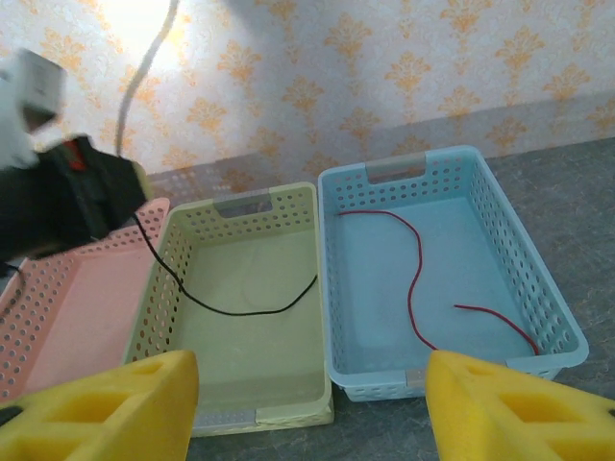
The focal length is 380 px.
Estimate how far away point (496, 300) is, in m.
0.420
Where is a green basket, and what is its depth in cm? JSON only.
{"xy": [242, 250], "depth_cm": 55.3}
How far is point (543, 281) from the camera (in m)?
0.345
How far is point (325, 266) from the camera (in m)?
0.400
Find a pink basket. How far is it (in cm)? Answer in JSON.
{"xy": [64, 330], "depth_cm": 52.2}
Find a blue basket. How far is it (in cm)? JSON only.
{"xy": [481, 258], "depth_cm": 46.0}
